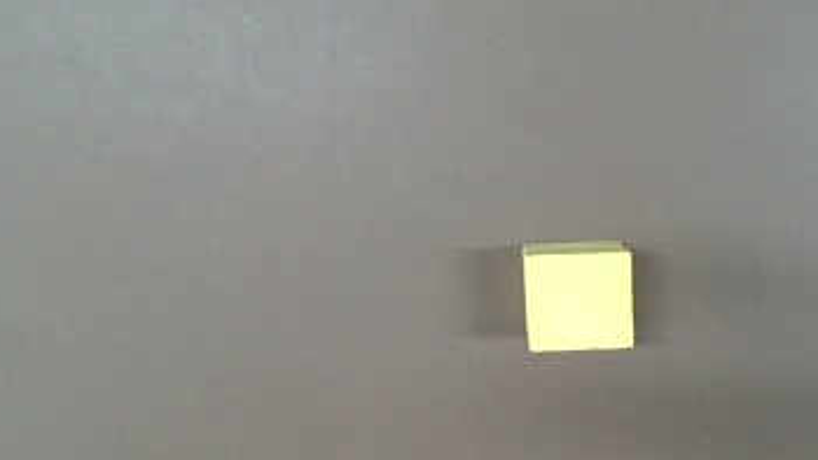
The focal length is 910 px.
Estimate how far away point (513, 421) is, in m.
0.619
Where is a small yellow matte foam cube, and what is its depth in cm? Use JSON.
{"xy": [578, 281], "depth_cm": 54.3}
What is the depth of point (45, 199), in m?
0.611
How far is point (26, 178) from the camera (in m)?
0.610
